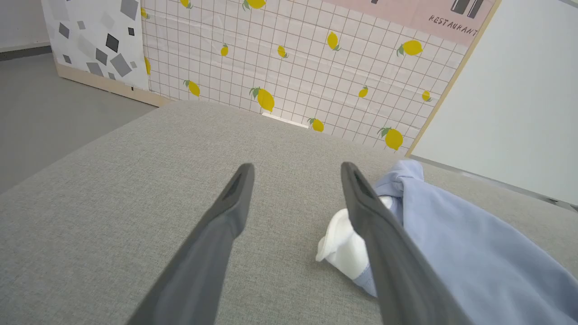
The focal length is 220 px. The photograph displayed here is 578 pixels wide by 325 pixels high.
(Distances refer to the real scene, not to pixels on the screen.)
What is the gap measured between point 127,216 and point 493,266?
36.5 cm

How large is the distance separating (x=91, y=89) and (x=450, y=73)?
1662 mm

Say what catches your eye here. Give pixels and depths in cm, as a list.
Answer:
- lemon-patterned grid wall [316, 67]: 86.8 cm
- garment [456, 243]: 21.5 cm

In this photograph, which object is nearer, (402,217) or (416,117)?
(402,217)

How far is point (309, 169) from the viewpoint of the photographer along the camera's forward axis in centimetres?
34.4

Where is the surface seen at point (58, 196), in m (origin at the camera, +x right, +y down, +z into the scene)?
(-0.248, 0.047, 0.226)

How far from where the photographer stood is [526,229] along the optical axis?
0.342m

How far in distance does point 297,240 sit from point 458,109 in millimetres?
1144

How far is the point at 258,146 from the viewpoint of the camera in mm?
370

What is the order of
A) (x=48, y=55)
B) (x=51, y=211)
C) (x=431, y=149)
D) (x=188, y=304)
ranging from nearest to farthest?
(x=188, y=304)
(x=51, y=211)
(x=431, y=149)
(x=48, y=55)

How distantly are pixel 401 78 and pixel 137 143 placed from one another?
0.874 m

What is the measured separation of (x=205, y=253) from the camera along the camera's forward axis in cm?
6.9

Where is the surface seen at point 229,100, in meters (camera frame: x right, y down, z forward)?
(-0.265, -0.240, 1.002)

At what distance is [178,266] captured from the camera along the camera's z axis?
2.37 inches

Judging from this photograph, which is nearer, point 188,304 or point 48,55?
point 188,304

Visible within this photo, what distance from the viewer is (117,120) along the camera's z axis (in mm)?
944

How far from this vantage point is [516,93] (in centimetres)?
92.6

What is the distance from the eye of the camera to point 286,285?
0.198 metres
